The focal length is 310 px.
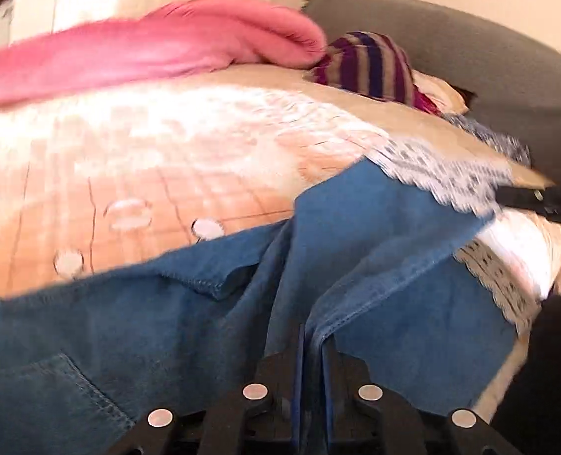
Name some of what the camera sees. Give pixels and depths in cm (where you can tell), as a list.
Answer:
- grey headboard (463,70): 111.4 cm
- pink duvet (116,50): 61.6 cm
- striped pillow (364,65): 98.8 cm
- peach patterned blanket (42,169)
- white lace hem (438,169)

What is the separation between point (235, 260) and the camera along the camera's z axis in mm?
186

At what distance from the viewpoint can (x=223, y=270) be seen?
0.178 meters

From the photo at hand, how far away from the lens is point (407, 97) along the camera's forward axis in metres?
0.990

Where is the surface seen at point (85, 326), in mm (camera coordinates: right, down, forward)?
(-97, 45, 121)

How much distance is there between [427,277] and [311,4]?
2287 millimetres

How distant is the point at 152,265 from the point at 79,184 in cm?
17.9

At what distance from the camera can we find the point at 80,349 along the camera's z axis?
0.110m

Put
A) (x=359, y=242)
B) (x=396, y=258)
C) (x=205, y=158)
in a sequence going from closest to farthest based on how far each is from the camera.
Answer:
(x=396, y=258)
(x=359, y=242)
(x=205, y=158)

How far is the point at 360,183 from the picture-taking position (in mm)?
231

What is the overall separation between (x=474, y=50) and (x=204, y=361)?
1609 millimetres

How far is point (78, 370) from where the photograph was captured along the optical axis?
0.103 metres

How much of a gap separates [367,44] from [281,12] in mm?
380

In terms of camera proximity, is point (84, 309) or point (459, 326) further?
point (459, 326)

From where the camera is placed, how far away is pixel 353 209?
8.16 inches

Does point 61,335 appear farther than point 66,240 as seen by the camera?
No

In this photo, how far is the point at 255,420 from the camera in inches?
2.68

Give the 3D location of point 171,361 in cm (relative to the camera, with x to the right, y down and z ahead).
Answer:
(-5.1, 6.0, 12.4)
